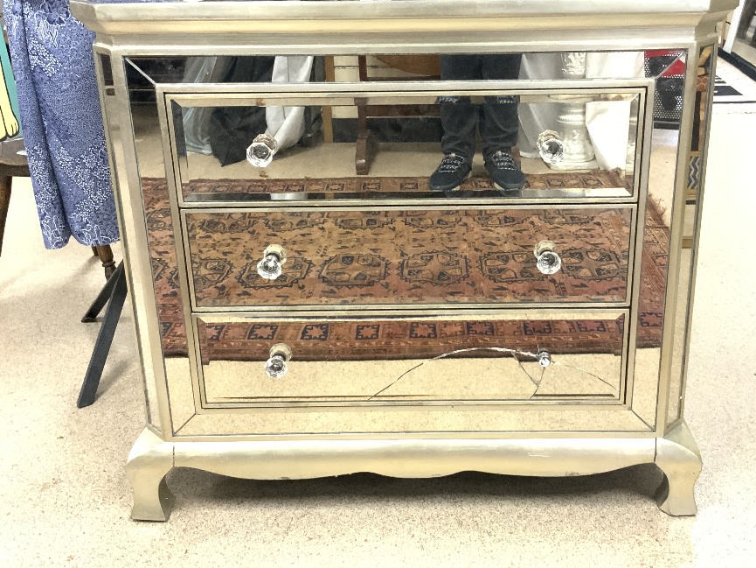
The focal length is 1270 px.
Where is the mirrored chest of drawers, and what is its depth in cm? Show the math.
Pixel: (402, 263)
Opposite edges: (119, 211), (696, 221)
Span in pixels = √((696 − 119)² + (221 − 211)²) = 577 px
Real span ≈ 88.3 cm
Distance = focal length × real span ÷ span in pixels = 1270 × 88.3 ÷ 577 = 194.4 cm
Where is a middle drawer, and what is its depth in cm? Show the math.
Pixel: (410, 257)
Opposite edges: (186, 261), (630, 254)
Span in pixels = √((630 − 186)² + (261 − 254)²) = 444 px
Real span ≈ 68.5 cm
Distance = focal length × real span ÷ span in pixels = 1270 × 68.5 ÷ 444 = 195.9 cm
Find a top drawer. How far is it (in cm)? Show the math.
Pixel: (401, 139)
Opposite edges: (174, 143), (642, 136)
Span in pixels = √((642 − 174)² + (143 − 136)²) = 468 px
Real span ≈ 69.3 cm
Distance = focal length × real span ÷ span in pixels = 1270 × 69.3 ÷ 468 = 188.1 cm
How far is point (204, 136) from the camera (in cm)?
187.8
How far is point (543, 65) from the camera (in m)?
1.836
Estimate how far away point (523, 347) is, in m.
2.009
